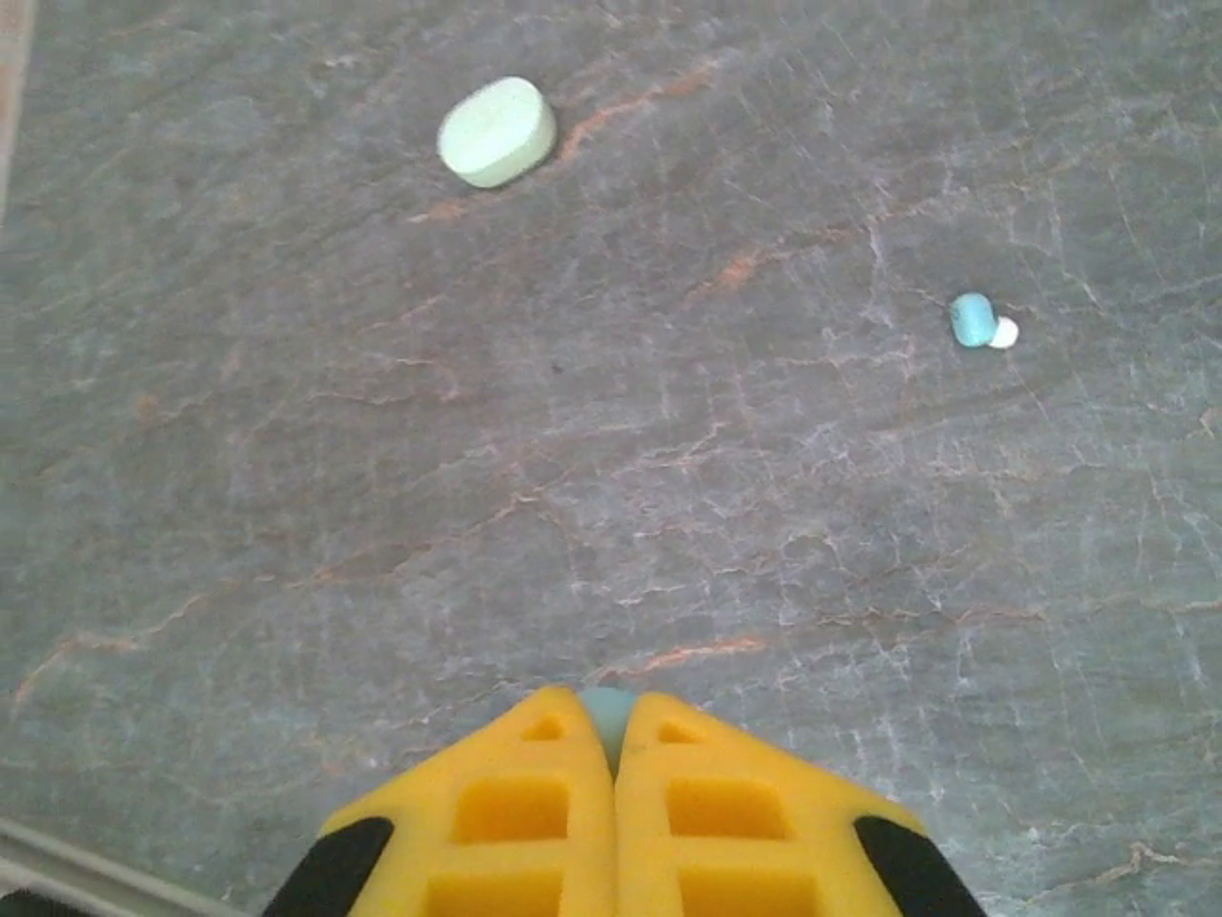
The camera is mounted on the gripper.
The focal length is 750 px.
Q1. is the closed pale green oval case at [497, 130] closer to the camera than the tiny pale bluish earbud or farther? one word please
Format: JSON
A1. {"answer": "farther"}

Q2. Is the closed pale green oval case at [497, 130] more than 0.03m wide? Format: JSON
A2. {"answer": true}

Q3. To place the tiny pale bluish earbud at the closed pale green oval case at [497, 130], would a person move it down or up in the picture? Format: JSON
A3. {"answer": "up"}

